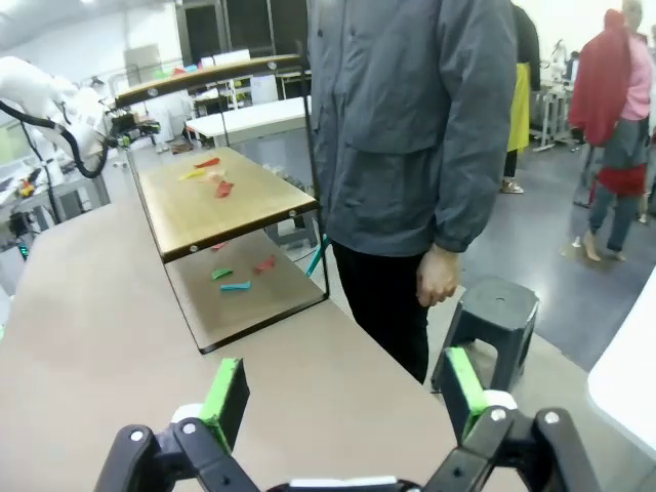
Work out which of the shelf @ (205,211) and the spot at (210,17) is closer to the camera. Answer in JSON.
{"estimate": "shelf @ (205,211)"}
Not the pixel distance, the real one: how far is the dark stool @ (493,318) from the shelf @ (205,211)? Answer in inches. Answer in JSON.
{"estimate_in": 37.7}
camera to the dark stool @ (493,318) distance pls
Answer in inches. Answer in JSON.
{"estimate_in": 42.7}
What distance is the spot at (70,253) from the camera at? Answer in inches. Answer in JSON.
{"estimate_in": 30.3}
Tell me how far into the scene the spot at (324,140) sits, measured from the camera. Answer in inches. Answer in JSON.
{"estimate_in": 27.8}
